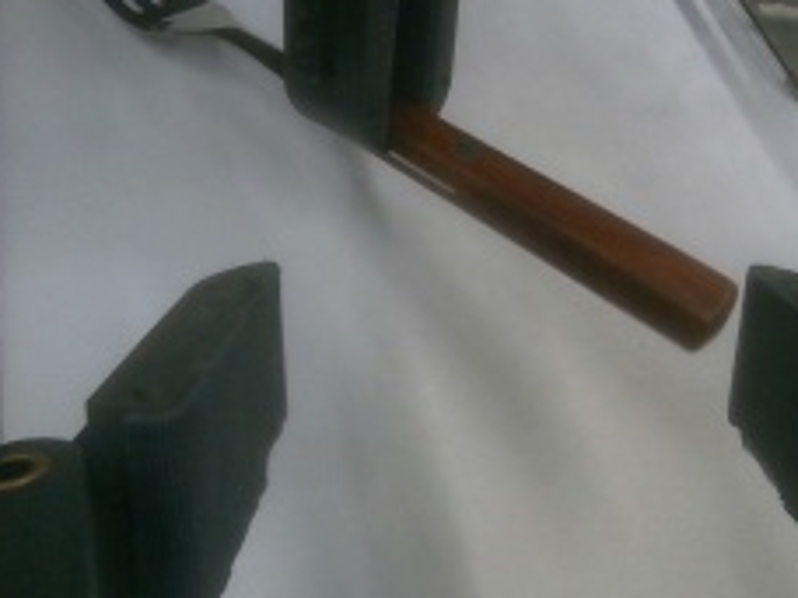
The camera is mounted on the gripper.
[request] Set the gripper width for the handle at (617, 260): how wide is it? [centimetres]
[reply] Roughly 1.4 cm.
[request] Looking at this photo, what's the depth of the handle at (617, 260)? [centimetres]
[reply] 14.4 cm, roughly.
